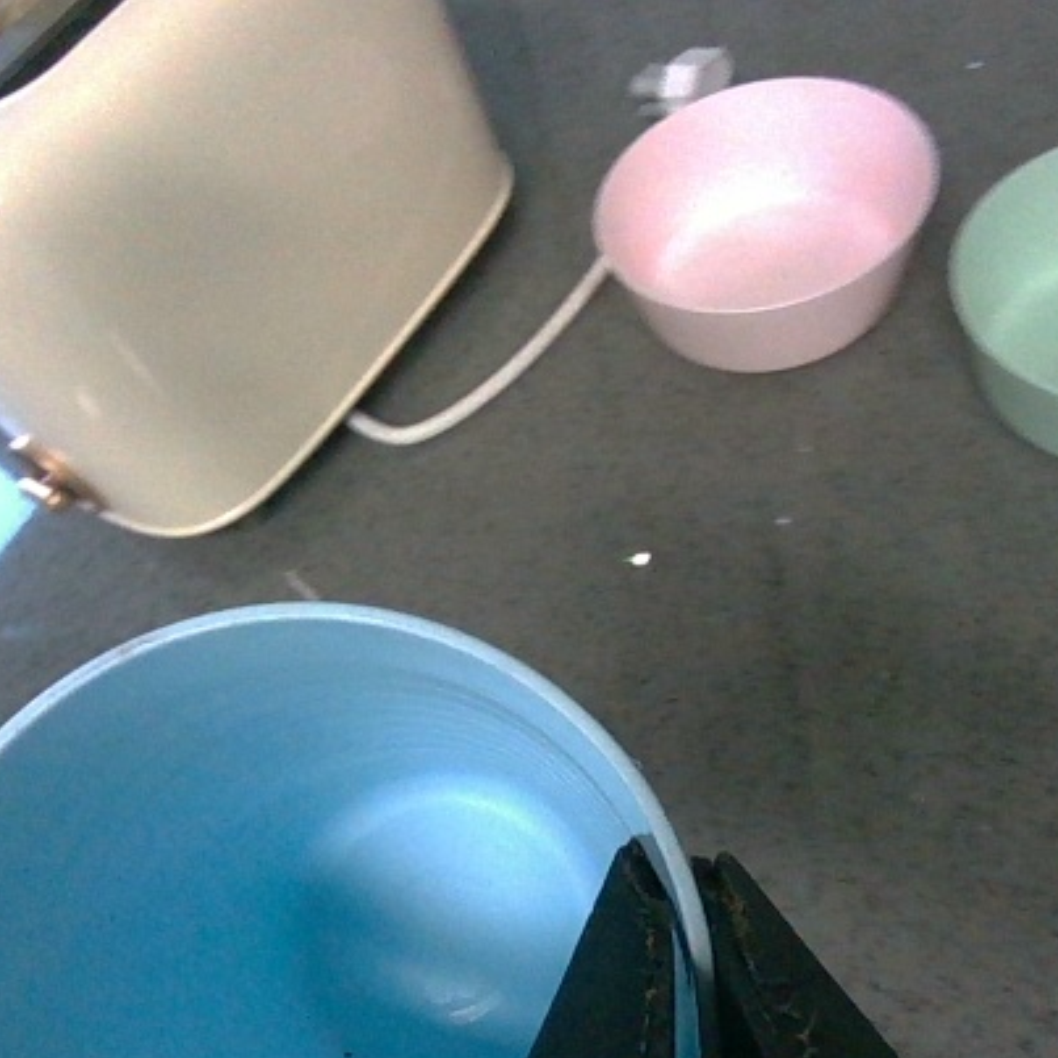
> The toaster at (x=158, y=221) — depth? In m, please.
about 0.319 m
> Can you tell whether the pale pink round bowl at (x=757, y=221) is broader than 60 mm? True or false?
true
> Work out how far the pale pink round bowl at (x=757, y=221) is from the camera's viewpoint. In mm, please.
about 410 mm
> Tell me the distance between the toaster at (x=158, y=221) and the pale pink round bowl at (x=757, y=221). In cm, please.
about 22.4 cm
